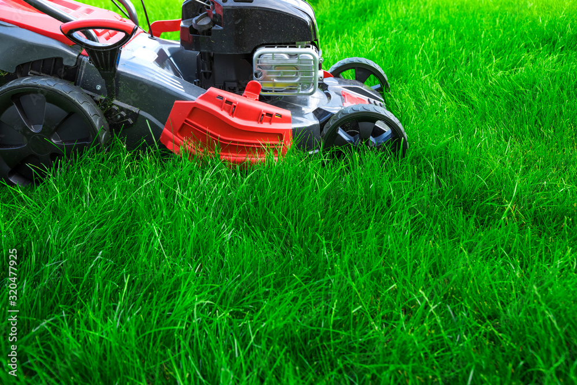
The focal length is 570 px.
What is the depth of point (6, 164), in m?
1.311
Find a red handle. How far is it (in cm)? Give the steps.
Position in the image: (98, 25)
Endpoints: (60, 25), (135, 26)
Size in the image = √((135 - 60)² + (26 - 25)²) = 75 px
Physical size ≈ 16.1 cm
Depth = focal length × physical size / size in the image = 570 × 16.1 / 75 = 122.4 cm
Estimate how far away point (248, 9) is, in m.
1.332
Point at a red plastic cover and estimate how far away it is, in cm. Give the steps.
Position in the image: (228, 127)
Endpoints: (166, 123), (292, 131)
Size in the image = √((292 - 166)² + (131 - 123)²) = 126 px
Physical size ≈ 29.2 cm
Depth = focal length × physical size / size in the image = 570 × 29.2 / 126 = 132.1 cm
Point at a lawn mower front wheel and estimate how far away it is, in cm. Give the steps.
Position in the image: (364, 130)
Endpoints: (324, 126), (406, 134)
Size in the image = √((406 - 324)² + (134 - 126)²) = 82 px
Physical size ≈ 20.0 cm
Depth = focal length × physical size / size in the image = 570 × 20.0 / 82 = 139.0 cm
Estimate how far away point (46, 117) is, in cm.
126.5
